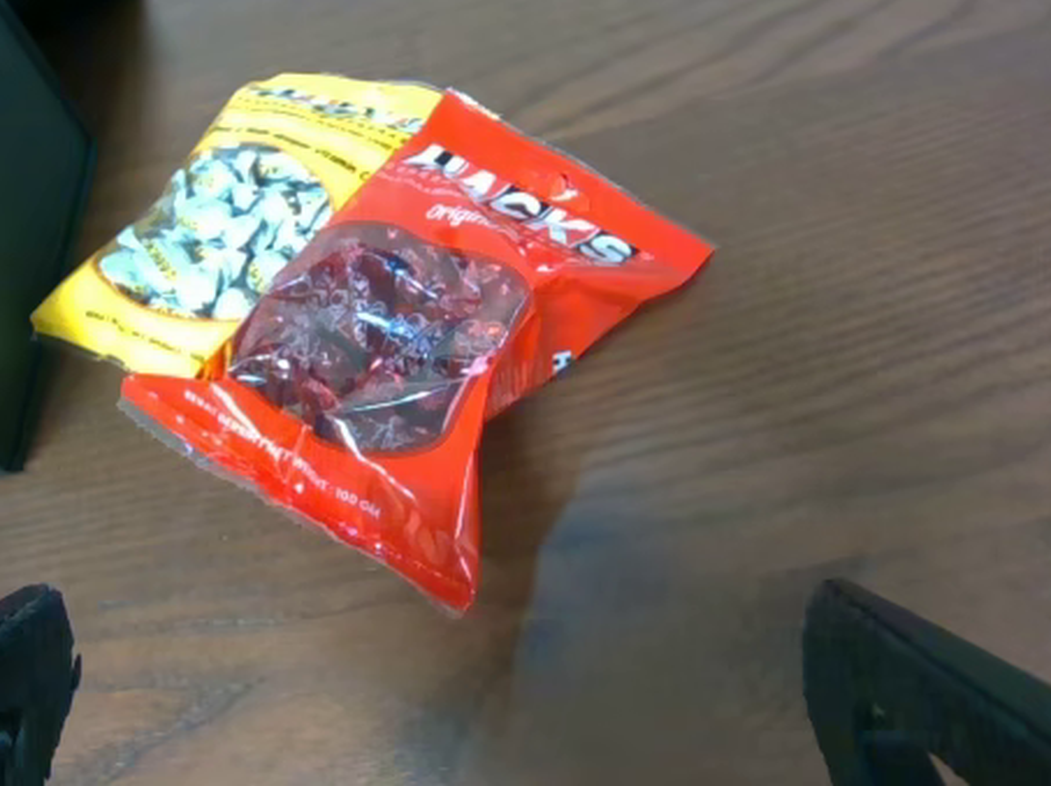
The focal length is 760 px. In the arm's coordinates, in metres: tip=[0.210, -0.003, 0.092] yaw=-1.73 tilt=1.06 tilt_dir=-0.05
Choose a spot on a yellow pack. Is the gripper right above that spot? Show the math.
Yellow pack: at (156, 300)
Spot straight below the gripper: (511, 762)
Gap right in the picture ≈ -0.109 m
Gap up in the picture ≈ 0.139 m
Picture right, in the arm's axes = (cos(yaw), sin(yaw)) = (cos(-1.73), sin(-1.73)) = (-0.159, -0.987)
Picture up, in the arm's axes = (-sin(yaw), cos(yaw)) = (0.987, -0.159)
Move = gap right × picture right + gap up × picture up = -0.109 × (-0.159, -0.987) + 0.139 × (0.987, -0.159) = (0.155, 0.085) m
Target = tip + move = (0.210, -0.003) + (0.155, 0.085) = (0.365, 0.082) m
Length of the move = √(0.155² + 0.085²) = 0.177 m
Lined up (within 0.02 m)? 0.177 ≥ 0.02, so no
